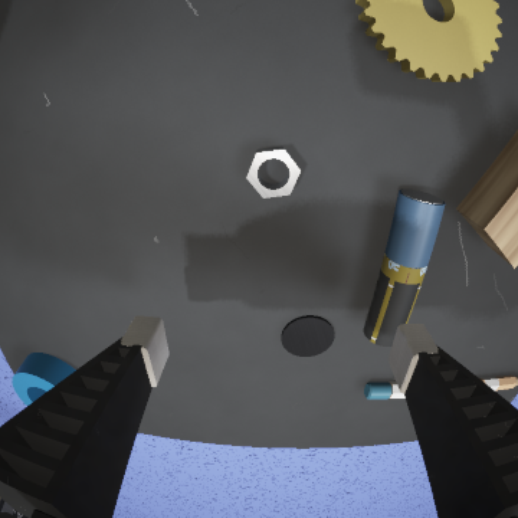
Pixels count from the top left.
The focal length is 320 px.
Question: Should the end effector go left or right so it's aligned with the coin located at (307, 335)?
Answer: It's right for the coin located at (307, 335).

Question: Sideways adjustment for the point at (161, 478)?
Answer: That's 10.5 cm to the left.

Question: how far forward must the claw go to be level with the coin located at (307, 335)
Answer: Still 3.4 cm.

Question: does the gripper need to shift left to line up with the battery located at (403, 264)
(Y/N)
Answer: N

